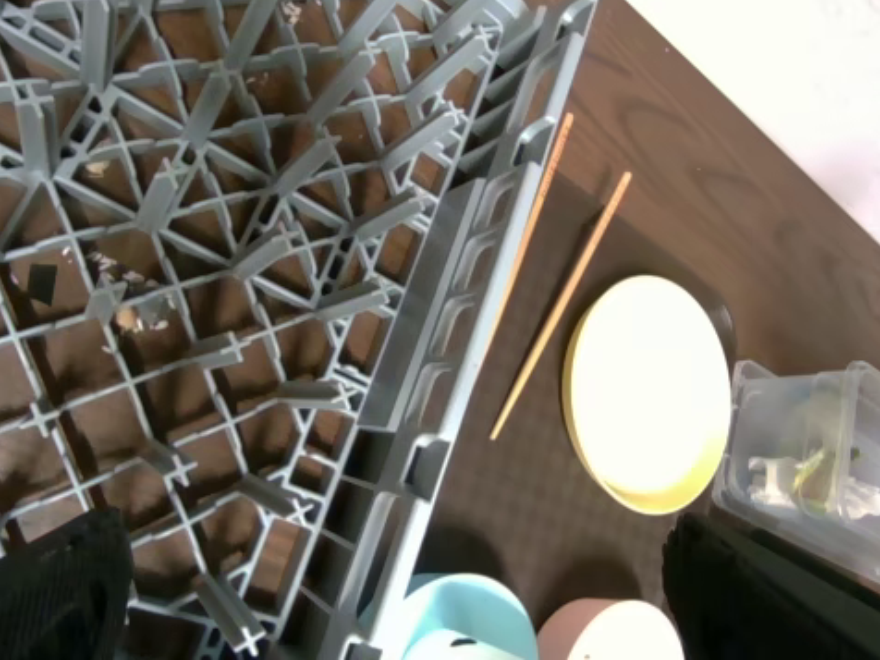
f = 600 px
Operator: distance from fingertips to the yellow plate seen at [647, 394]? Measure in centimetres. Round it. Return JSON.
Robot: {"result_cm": 44}
